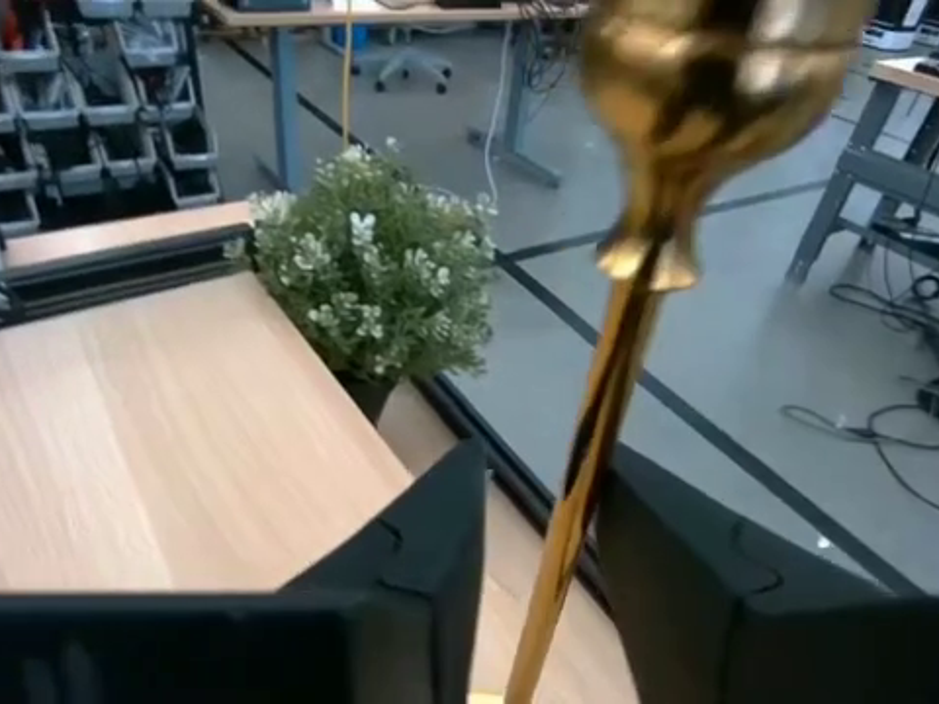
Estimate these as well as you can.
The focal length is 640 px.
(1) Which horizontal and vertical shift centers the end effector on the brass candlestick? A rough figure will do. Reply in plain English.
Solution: Before approaching the brass candlestick, the arm must first move 1 centimeter right and 6 centimeters up.
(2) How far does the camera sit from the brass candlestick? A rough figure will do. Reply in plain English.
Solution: The brass candlestick is at a depth of 6 centimeters.
